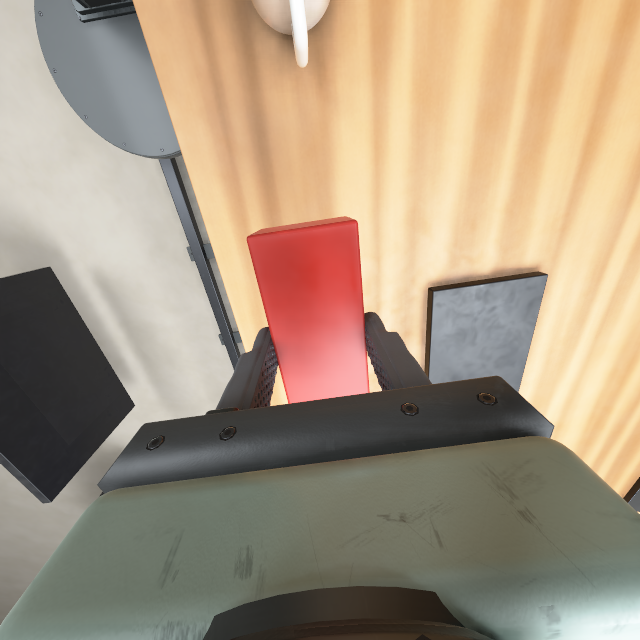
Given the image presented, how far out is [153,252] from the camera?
3.412ft

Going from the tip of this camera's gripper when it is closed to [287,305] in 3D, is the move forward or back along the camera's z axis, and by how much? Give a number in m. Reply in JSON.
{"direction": "back", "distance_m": 0.028}

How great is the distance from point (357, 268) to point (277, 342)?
6.2 centimetres

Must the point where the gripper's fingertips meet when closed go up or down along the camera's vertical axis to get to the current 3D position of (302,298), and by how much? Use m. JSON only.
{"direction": "up", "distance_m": 0.020}

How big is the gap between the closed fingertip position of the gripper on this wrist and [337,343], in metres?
0.021

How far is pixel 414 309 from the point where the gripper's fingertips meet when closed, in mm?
260

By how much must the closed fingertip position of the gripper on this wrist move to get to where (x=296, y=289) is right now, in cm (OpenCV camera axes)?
(-1.2, -2.5, -3.2)

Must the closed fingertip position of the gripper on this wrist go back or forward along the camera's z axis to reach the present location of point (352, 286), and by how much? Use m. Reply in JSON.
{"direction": "back", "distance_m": 0.032}

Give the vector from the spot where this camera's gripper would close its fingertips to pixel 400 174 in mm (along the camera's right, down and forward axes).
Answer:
(98, -185, 138)

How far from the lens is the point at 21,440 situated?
0.756m

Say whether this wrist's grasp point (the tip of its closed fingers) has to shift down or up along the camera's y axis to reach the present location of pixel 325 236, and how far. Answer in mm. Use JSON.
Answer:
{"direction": "up", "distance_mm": 49}

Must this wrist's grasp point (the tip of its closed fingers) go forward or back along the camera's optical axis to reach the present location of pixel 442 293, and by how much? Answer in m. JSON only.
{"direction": "forward", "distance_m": 0.186}

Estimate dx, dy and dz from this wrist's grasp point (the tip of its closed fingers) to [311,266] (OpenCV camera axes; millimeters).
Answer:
(-4, -36, -37)

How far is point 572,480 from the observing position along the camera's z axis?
46 mm

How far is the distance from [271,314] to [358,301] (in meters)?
0.048

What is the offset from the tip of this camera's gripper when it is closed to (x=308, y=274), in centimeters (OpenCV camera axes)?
(-0.6, -3.2, -3.5)

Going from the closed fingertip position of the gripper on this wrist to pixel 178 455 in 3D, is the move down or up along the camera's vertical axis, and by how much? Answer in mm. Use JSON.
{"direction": "down", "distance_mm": 27}

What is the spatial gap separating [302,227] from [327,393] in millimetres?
103

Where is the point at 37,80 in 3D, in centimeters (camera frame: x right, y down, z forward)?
(-91.1, -77.3, 80.2)

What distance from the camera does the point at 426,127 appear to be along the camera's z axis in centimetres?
28.3
